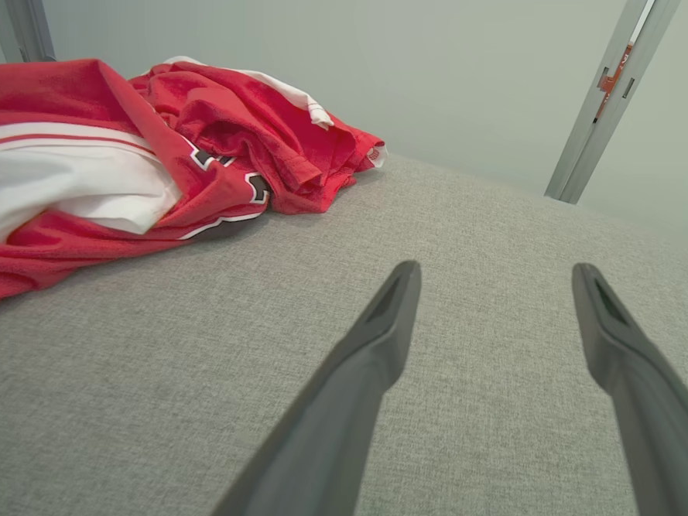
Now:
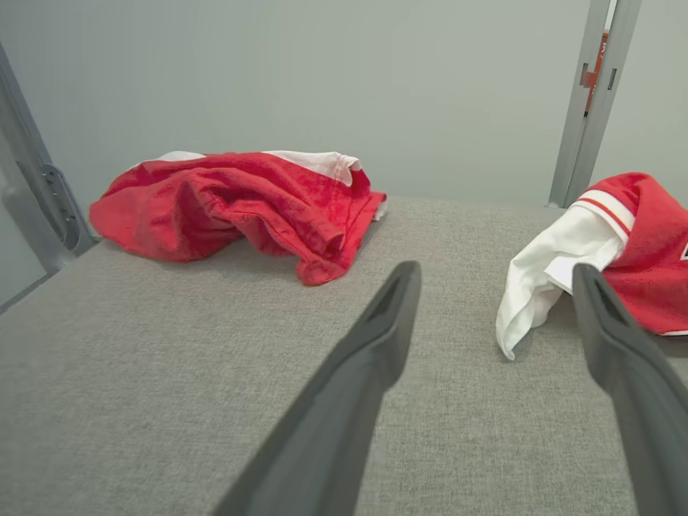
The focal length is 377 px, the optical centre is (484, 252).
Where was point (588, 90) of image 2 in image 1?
[603, 94]
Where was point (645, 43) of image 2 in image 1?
[666, 61]
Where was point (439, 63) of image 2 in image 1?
[466, 37]
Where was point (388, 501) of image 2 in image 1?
hidden
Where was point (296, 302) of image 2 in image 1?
[294, 230]
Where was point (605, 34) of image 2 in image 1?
[629, 46]
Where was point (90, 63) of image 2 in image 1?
out of view
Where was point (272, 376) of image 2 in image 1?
[264, 291]
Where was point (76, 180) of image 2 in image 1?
hidden
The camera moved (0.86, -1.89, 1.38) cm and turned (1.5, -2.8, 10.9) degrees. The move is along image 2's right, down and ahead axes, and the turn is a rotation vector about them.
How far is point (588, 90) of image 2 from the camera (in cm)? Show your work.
In image 1: (603, 94)
Lens distortion: small
Without the rotation = (603, 94) rotated by (-1.5, 2.8, -10.9) degrees = (591, 82)
Disparity in y = 82 - 90 = -8 px, too small to triangulate
Estimated depth ≈ 65.7 cm
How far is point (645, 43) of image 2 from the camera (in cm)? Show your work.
In image 1: (666, 61)
Lens distortion: small
Without the rotation = (666, 61) rotated by (-1.5, 2.8, -10.9) degrees = (647, 36)
Disparity in y = 36 - 43 = -7 px, too small to triangulate
Estimated depth ≈ 61.6 cm
